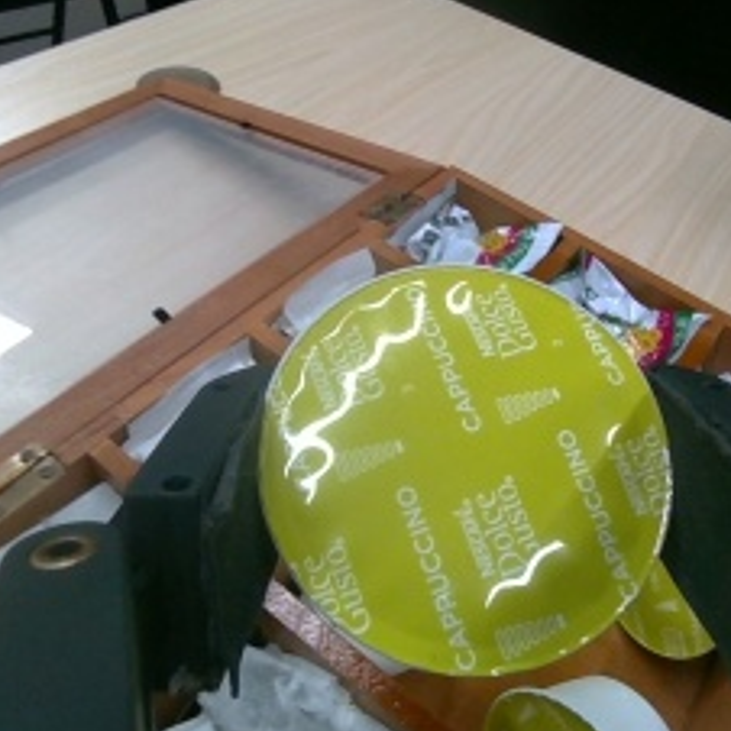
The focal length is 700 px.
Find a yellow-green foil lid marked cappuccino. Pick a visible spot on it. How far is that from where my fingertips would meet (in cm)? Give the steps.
Where the fingertips would meet: at (454, 418), depth ≈ 11.4 cm
Yellow-green foil lid marked cappuccino: at (467, 460), depth ≈ 8.6 cm
Ahead = object depth - fingertip depth = 8.6 - 11.4 = -2.8 cm
Right of the fingertips ≈ -0.1 cm
Down from the fingertips ≈ 0.3 cm
Straight-line distance = sqrt(ahead^2 + right^2 + down^2) = sqrt((-2.8)^2 + (-0.1)^2 + 0.3^2) = 2.8 cm
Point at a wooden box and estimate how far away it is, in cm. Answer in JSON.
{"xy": [134, 231], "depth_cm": 32.6}
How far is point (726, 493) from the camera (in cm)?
7.8
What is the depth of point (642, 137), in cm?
45.4
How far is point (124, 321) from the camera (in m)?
0.286
